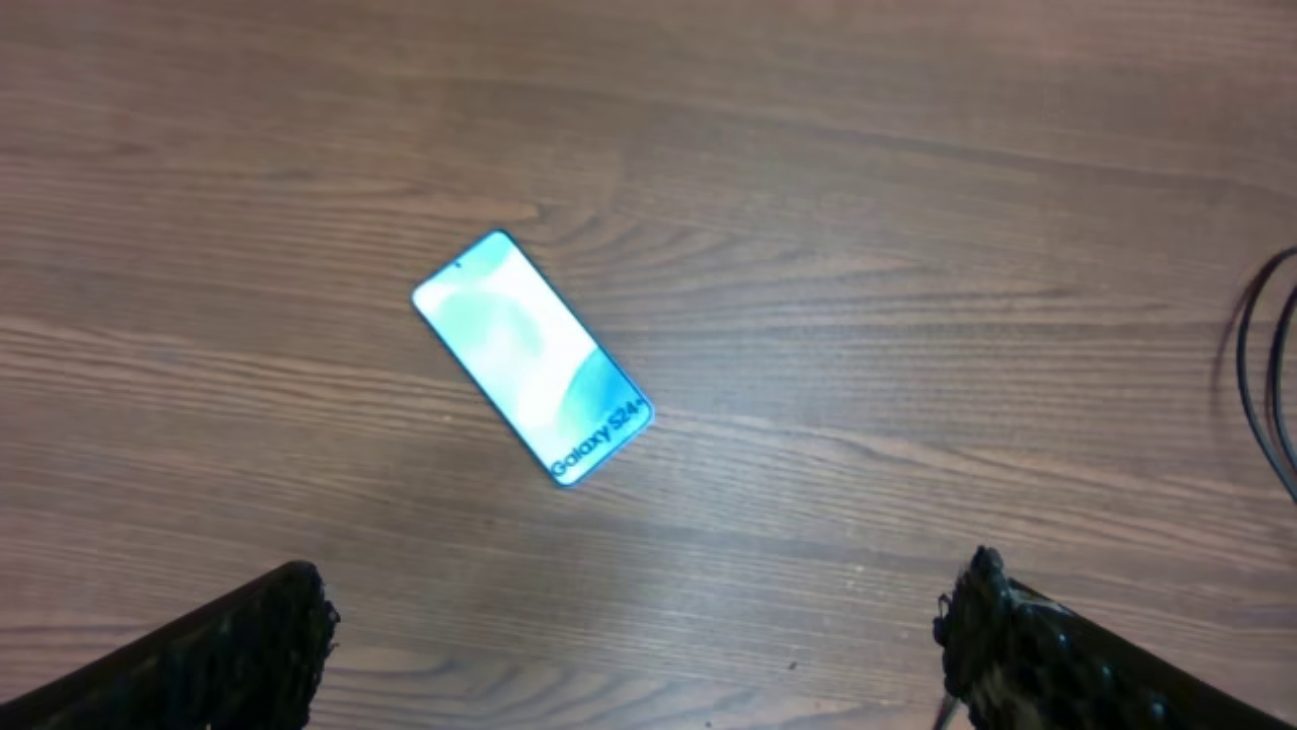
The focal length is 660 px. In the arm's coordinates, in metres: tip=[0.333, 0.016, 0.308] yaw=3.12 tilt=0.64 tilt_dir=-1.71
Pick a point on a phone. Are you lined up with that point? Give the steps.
Phone: at (564, 396)
Where the gripper would land if lowered vertically: (601, 509)
Offset right in the picture ~ -0.024 m
Offset up in the picture ~ 0.068 m
Picture right, in the arm's axes = (cos(yaw), sin(yaw)) = (cos(3.12), sin(3.12)) = (-1.000, 0.022)
Picture up, in the arm's axes = (-sin(yaw), cos(yaw)) = (-0.022, -1.000)
Move = offset right * picture right + offset up * picture up = -0.024 * (-1.000, 0.022) + 0.068 * (-0.022, -1.000) = (0.023, -0.069) m
Goal = tip + move = (0.333, 0.016) + (0.023, -0.069) = (0.356, -0.053) m
Length of the move = sqrt(0.023**2 + (-0.069)**2) = 0.073 m
Lined up (within 0.02 m)? 0.073 >= 0.02, so no
